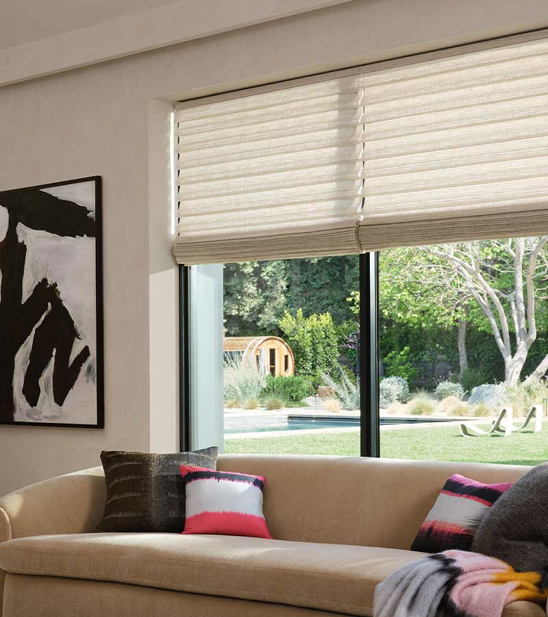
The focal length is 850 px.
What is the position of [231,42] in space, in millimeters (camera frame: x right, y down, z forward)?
(-215, -1333, 4289)

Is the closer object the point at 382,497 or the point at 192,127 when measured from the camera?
the point at 382,497

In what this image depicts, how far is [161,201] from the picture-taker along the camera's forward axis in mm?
4598

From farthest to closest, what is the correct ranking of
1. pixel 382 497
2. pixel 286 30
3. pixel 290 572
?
pixel 286 30, pixel 382 497, pixel 290 572

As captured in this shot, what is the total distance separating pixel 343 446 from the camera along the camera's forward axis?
416 cm

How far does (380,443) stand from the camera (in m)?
4.05

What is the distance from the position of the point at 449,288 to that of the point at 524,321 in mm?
374

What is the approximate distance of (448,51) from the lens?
12.5 feet

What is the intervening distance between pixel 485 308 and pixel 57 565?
2111 mm

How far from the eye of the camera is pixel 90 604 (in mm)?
3277

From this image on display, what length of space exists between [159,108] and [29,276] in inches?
48.4

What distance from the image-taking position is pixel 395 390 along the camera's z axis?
158 inches

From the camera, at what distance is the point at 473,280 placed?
3852 millimetres

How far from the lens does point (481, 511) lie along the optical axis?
305 cm

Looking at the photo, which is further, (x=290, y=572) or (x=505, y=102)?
(x=505, y=102)

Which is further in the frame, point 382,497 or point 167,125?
point 167,125

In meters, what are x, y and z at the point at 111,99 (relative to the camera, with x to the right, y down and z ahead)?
(-0.89, -1.14, 4.67)

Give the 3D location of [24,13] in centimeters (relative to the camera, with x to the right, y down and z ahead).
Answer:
(-129, -152, 441)

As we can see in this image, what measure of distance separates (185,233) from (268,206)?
547mm

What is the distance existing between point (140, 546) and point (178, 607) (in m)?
0.28

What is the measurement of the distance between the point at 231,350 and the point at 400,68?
5.56 feet

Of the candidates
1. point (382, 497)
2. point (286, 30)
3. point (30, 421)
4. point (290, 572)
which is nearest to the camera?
point (290, 572)

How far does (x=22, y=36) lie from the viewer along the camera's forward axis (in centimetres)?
475
